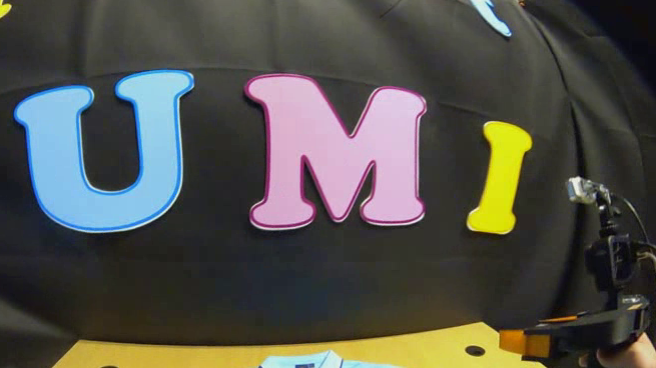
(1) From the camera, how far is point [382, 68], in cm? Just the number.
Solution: 60.5
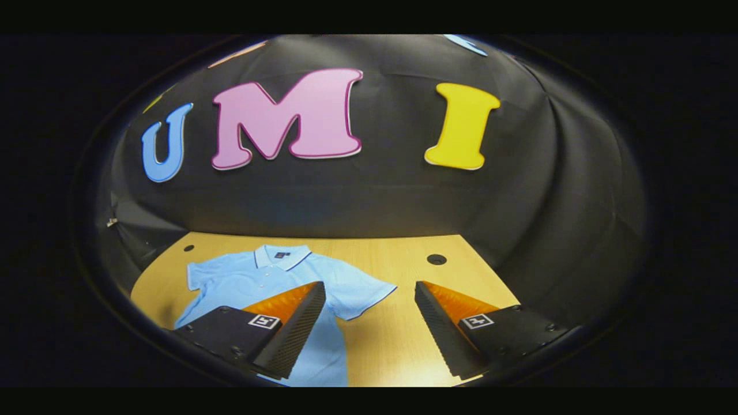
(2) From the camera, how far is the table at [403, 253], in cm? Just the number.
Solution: 52.4
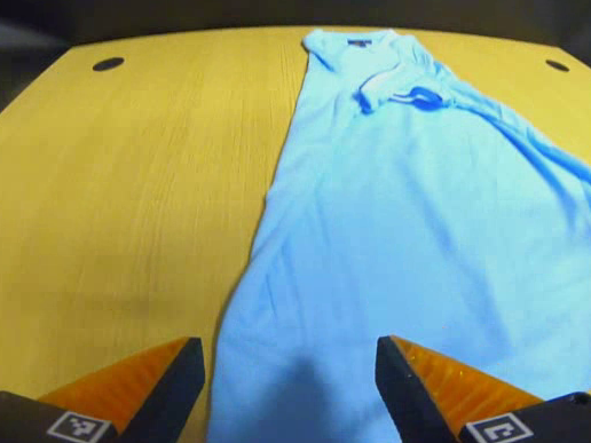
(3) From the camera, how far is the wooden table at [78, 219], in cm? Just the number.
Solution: 26.9
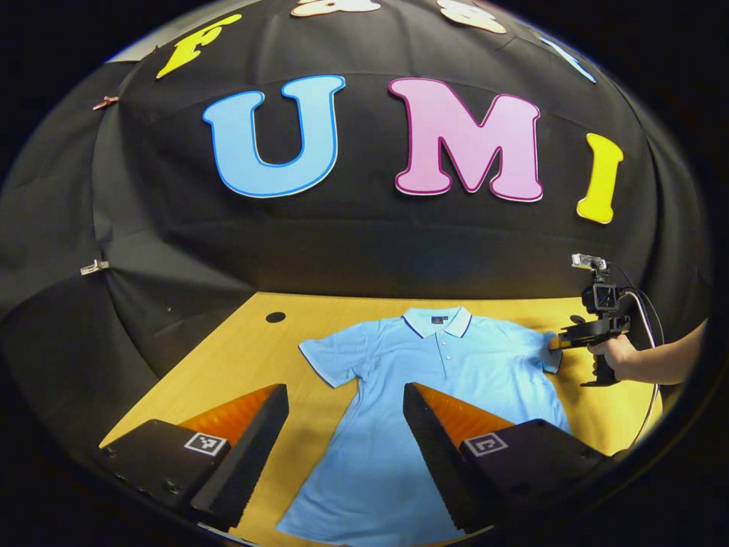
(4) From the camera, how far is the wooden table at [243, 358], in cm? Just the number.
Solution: 43.8
